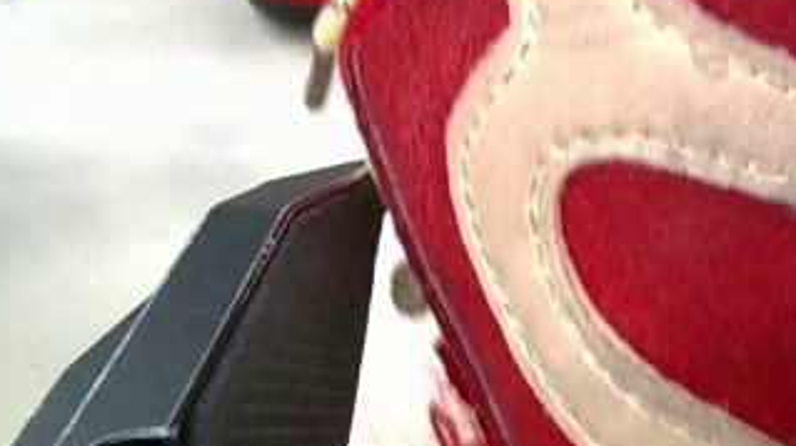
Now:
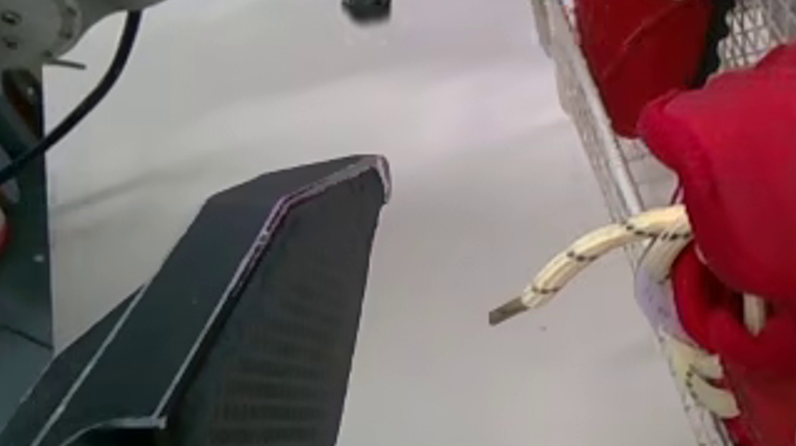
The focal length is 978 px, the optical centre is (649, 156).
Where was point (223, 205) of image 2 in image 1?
on the gripper
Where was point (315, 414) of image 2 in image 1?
on the gripper
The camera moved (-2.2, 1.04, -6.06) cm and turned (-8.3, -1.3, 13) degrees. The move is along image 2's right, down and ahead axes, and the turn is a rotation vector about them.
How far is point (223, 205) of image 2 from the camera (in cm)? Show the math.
Match in image 1: it moves with the camera, so can't triangulate
Depth by eye ≈ 7.9 cm
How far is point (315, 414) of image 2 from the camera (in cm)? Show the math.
Match in image 1: it moves with the camera, so can't triangulate
Depth by eye ≈ 8.2 cm
